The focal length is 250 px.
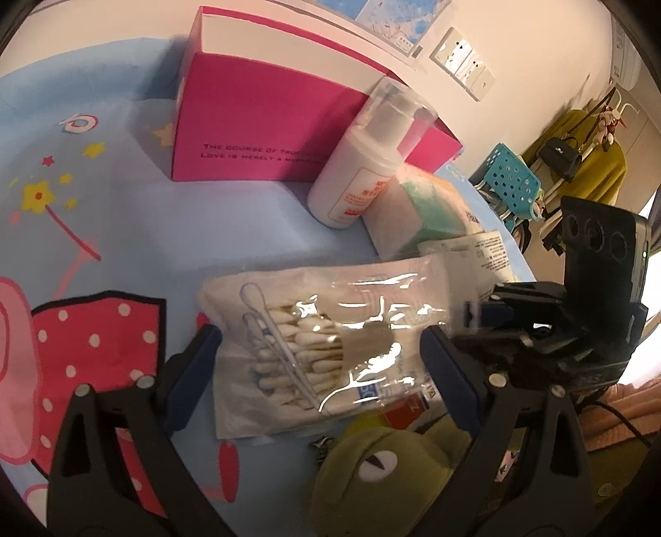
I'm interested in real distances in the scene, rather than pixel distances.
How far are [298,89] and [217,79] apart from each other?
0.157 ft

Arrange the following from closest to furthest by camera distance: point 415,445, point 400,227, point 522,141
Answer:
point 415,445 → point 400,227 → point 522,141

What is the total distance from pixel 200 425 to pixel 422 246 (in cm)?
17.4

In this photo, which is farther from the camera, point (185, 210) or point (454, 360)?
point (185, 210)

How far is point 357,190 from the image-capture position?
167 millimetres

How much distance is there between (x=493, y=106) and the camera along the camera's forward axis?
1.636 ft

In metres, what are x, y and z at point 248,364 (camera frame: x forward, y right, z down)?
(0.100, -0.031, 0.045)

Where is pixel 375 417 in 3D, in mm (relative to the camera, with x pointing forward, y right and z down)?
(121, 31, 88)

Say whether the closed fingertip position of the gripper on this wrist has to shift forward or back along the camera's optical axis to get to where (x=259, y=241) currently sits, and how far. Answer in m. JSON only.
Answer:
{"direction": "forward", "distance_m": 0.025}

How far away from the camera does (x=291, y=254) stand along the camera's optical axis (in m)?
0.16

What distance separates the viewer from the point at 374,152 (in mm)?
147

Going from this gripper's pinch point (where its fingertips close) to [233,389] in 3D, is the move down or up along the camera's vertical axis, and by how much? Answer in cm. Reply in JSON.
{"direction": "down", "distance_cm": 2.1}

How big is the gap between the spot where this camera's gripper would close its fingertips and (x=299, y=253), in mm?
54

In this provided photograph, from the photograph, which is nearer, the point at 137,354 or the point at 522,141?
the point at 137,354

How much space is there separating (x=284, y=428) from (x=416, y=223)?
148 millimetres

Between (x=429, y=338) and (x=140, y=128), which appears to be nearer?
(x=429, y=338)

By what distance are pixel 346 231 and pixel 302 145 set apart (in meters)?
0.08

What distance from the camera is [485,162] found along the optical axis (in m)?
0.77

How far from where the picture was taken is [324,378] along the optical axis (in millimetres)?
104

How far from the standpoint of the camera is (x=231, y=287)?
0.343 ft

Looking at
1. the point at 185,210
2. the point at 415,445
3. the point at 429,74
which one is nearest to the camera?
the point at 415,445

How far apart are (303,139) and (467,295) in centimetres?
15.6

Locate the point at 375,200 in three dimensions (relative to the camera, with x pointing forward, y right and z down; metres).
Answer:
(0.199, 0.045, -0.049)

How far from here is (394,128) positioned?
138mm

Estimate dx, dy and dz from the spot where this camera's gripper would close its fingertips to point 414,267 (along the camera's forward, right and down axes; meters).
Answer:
(0.008, 0.054, -0.031)

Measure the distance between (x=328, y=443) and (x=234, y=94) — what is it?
0.19 metres

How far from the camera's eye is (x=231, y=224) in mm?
153
